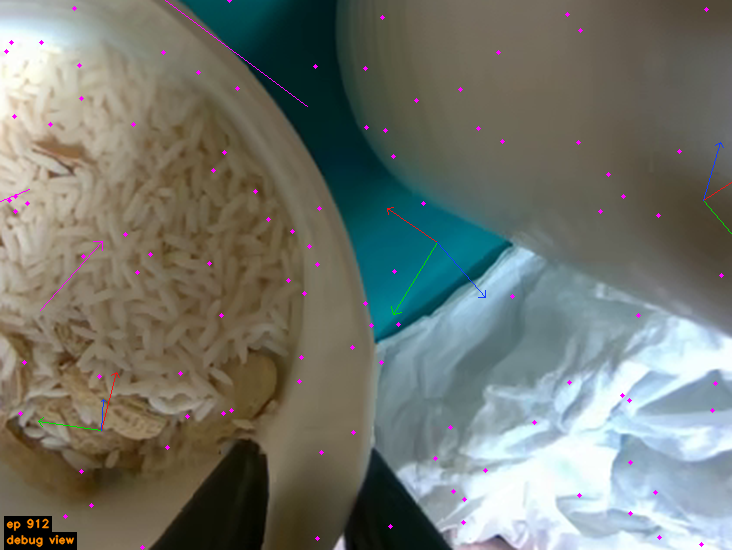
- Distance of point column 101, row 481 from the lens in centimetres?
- ~11.5 cm.
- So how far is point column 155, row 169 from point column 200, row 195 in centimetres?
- ~0.9 cm.
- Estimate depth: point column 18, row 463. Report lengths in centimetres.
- ~11.3 cm.
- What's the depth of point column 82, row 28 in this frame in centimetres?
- ~8.8 cm.
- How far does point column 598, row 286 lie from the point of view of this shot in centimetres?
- ~9.5 cm.
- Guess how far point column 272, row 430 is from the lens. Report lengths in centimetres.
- ~10.6 cm.
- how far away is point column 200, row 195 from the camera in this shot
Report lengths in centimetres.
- ~9.9 cm.
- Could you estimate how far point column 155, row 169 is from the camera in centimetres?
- ~9.8 cm.
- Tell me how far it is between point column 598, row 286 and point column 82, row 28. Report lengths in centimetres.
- ~9.4 cm.
